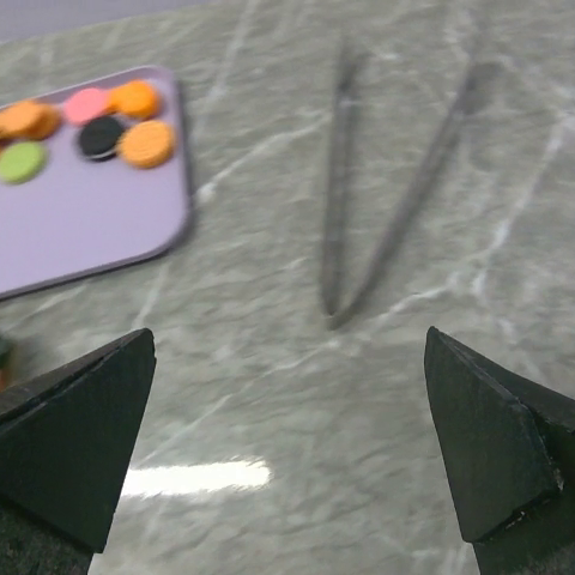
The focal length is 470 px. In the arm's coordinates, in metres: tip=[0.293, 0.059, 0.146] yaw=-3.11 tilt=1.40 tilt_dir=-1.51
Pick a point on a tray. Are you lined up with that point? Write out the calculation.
Tray: pixel (86, 218)
Where the gripper would land if lowered vertically: (339, 437)
Error right in the image ≈ -0.197 m
Error up in the image ≈ 0.175 m
Image right, in the arm's axes = (cos(yaw), sin(yaw)) = (cos(-3.11), sin(-3.11)) = (-1.000, -0.032)
Image up, in the arm's axes = (-sin(yaw), cos(yaw)) = (0.032, -1.000)
Move = error right · image right + error up · image up = -0.197 · (-1.000, -0.032) + 0.175 · (0.032, -1.000) = (0.203, -0.169) m
Goal = tip + move = (0.293, 0.059) + (0.203, -0.169) = (0.496, -0.110) m
Length of the move = √(0.203² + (-0.169)²) = 0.264 m
Lined up (within 0.02 m)? 0.264 ≥ 0.02, so no
